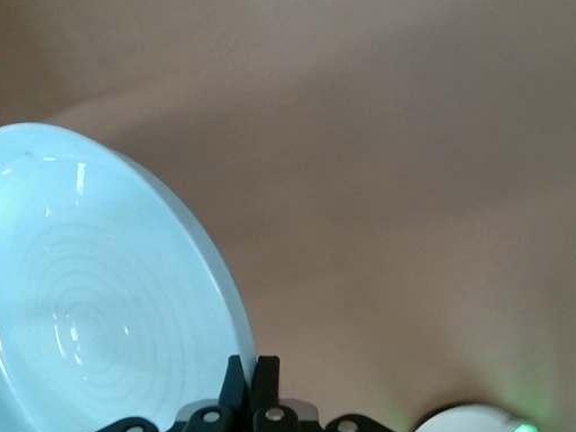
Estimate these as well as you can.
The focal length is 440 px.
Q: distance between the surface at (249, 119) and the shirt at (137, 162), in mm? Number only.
Not in view
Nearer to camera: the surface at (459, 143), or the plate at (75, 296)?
plate at (75, 296)
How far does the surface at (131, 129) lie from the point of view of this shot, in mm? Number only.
436
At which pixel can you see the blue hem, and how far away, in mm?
Blue hem not visible
